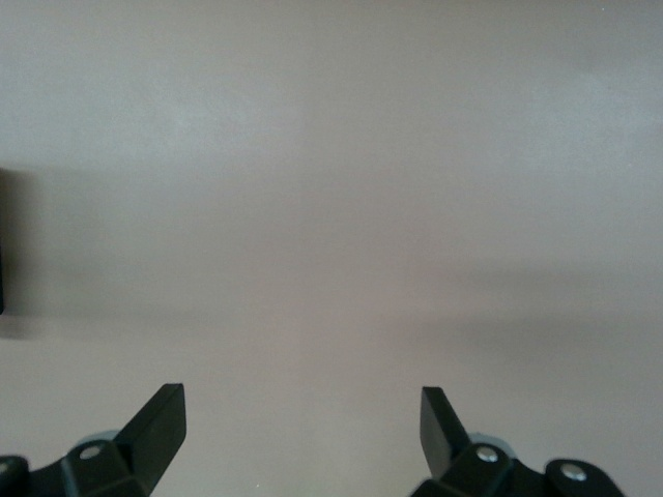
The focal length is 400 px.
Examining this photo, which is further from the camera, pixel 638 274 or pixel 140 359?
pixel 140 359

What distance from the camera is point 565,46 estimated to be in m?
0.498

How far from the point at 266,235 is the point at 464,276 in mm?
281

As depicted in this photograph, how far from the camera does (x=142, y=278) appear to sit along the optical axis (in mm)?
578

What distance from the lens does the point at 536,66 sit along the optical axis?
504 millimetres

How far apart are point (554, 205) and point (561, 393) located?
10.90 inches

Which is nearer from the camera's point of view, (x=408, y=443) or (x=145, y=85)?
(x=145, y=85)

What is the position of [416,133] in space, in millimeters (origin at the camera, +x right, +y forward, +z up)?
(109, 525, 154)

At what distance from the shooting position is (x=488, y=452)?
0.339 ft

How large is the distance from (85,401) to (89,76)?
0.480 m

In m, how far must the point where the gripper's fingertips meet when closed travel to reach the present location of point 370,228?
0.401

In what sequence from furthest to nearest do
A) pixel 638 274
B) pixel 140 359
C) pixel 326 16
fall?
1. pixel 140 359
2. pixel 638 274
3. pixel 326 16

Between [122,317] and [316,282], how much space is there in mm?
294

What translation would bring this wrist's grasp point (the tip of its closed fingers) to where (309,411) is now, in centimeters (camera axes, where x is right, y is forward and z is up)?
(-2.7, 44.0, -18.4)

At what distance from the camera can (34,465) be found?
642mm

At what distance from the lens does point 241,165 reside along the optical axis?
54.3 centimetres

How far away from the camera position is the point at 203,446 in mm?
623

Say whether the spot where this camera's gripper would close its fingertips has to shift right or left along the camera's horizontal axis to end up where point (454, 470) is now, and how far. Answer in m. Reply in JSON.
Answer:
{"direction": "right", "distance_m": 0.041}

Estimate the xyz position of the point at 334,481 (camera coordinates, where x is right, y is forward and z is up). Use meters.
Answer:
(0.000, 0.624, -0.364)

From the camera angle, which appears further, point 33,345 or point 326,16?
point 33,345

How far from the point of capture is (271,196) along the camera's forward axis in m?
0.549

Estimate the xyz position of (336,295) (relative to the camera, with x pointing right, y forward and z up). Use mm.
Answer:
(3, 569, -64)

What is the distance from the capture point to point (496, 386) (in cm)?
58.3

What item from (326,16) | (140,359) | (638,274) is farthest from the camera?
(140,359)

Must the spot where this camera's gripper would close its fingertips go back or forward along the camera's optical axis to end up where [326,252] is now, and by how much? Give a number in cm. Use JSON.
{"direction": "forward", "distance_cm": 39.5}

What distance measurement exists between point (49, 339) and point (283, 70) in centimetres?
52.6

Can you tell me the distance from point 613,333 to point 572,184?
223 millimetres
